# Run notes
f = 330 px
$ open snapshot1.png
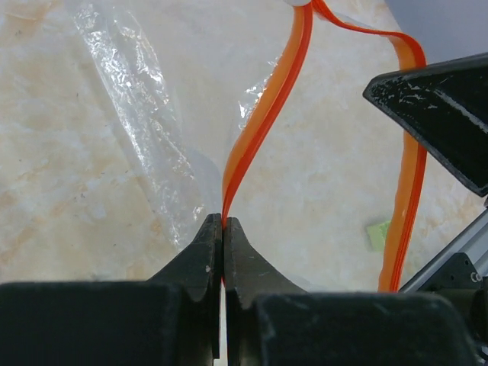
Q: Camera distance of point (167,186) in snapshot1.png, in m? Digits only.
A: 0.331
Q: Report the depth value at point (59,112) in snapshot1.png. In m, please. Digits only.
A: 0.302
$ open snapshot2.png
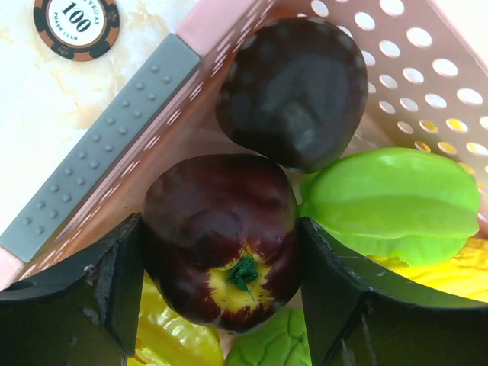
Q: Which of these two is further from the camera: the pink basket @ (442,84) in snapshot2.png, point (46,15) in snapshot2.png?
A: point (46,15) in snapshot2.png
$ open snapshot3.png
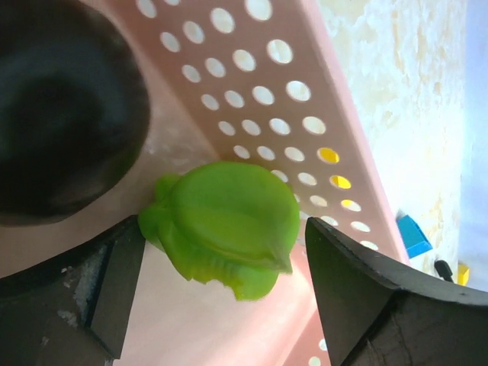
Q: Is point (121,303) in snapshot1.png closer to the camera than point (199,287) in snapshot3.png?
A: yes
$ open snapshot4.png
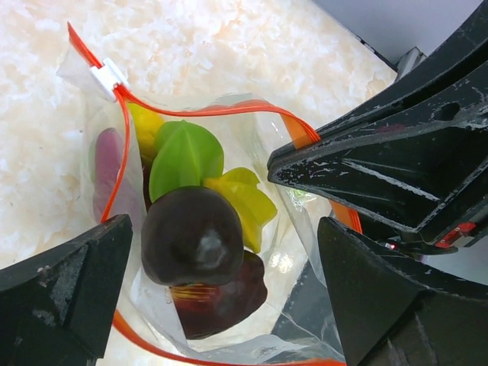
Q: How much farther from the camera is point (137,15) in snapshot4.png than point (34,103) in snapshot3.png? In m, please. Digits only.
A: 0.325
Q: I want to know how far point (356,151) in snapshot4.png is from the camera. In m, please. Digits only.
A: 0.155
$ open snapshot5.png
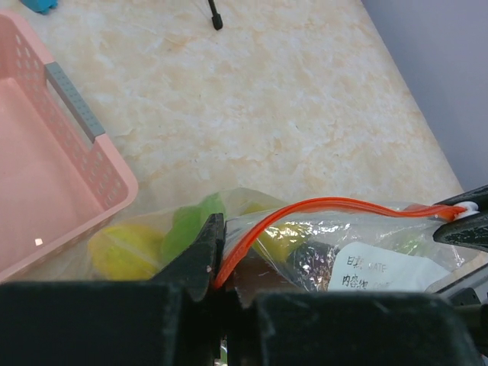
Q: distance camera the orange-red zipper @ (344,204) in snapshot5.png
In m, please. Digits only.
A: 0.174
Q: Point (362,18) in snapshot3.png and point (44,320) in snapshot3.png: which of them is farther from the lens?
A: point (362,18) in snapshot3.png
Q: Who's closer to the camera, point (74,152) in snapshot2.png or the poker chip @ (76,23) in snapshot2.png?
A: point (74,152) in snapshot2.png
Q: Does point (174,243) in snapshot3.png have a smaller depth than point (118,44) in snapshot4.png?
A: yes
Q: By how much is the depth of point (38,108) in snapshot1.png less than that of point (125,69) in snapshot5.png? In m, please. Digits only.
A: 0.114
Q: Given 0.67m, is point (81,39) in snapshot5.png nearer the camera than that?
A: yes
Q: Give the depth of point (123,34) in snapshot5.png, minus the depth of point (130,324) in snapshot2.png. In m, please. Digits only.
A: 0.321
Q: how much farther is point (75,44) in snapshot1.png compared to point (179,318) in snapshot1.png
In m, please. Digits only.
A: 0.289
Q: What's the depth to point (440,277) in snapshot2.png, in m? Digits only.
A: 0.169
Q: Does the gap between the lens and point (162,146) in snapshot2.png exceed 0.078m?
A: yes
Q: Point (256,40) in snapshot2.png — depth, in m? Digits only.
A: 0.126
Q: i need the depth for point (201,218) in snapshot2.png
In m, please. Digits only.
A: 0.107
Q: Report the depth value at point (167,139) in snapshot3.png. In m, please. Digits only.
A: 0.156
